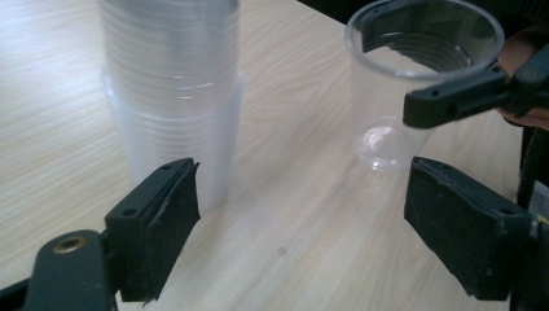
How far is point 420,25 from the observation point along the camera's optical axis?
164 mm

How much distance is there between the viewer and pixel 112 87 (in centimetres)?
13.0

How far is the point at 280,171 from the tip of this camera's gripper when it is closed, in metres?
0.13

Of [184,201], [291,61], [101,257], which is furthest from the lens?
[291,61]

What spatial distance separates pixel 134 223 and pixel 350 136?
25.3 centimetres

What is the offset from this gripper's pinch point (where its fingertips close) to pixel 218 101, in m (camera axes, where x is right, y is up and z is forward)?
(-0.038, 0.033, 0.028)

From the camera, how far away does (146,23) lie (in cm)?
10.3

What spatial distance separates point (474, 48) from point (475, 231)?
0.438ft

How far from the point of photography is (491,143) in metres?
0.34

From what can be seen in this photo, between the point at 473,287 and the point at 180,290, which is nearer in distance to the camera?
the point at 473,287

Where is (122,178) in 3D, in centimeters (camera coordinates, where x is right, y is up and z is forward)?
(-11.0, -1.7, 20.4)

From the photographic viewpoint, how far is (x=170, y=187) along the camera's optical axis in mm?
78

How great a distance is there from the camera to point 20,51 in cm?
27.0

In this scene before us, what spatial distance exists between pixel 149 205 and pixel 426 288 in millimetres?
206

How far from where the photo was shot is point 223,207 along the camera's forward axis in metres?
0.20

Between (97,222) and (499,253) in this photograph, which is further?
(97,222)

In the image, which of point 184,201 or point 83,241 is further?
point 184,201

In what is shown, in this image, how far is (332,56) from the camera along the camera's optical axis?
39.6 centimetres

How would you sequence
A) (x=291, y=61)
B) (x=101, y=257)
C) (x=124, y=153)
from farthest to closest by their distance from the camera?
(x=291, y=61) → (x=124, y=153) → (x=101, y=257)

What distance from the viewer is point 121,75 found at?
120 mm

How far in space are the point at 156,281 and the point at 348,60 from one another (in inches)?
15.45

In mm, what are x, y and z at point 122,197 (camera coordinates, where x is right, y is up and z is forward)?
(-105, -30, 194)

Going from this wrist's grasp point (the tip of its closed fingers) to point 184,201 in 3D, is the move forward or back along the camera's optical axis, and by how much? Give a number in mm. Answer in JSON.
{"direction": "back", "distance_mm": 27}

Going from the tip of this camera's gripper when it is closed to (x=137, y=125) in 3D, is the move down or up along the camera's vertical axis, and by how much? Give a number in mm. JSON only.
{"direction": "up", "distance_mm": 21}

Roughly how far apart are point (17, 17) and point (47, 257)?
0.38m

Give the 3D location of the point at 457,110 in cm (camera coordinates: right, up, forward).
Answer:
(8.2, 2.0, 12.3)

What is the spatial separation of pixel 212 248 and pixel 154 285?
12.0 centimetres
